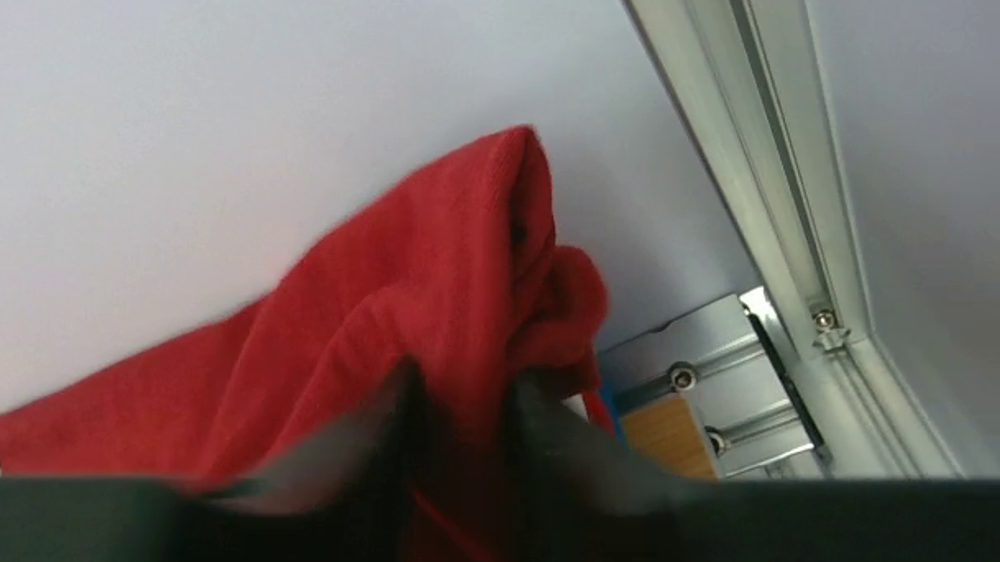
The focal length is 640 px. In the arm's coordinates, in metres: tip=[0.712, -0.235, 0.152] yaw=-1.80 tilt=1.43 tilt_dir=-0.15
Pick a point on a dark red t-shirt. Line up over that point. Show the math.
Dark red t-shirt: pixel (362, 313)
Where the gripper would land: (462, 378)
Offset right in the picture ~ -0.021 m
Offset up in the picture ~ 0.018 m
Picture right, in the arm's axes = (cos(yaw), sin(yaw)) = (cos(-1.80), sin(-1.80)) = (-0.227, -0.974)
Picture up, in the arm's axes = (-sin(yaw), cos(yaw)) = (0.974, -0.227)
Move = offset right * picture right + offset up * picture up = -0.021 * (-0.227, -0.974) + 0.018 * (0.974, -0.227) = (0.022, 0.016) m
Goal = tip + move = (0.712, -0.235) + (0.022, 0.016) = (0.734, -0.219) m
Length of the move = sqrt(0.022**2 + 0.016**2) = 0.027 m
Lined up before the move (within 0.02 m)? 0.027 >= 0.02, so no
